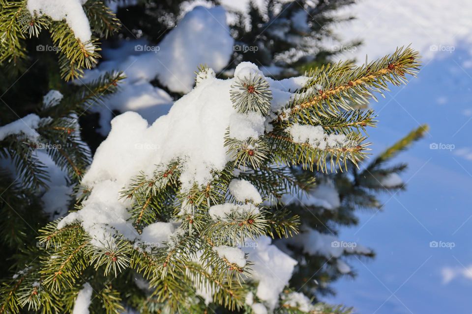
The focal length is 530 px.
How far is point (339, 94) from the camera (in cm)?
53.3
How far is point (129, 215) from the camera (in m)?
0.639
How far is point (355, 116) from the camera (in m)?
0.555
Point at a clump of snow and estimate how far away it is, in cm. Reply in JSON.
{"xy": [160, 150], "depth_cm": 62.4}
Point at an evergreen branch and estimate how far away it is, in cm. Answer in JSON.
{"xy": [354, 85], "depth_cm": 52.6}
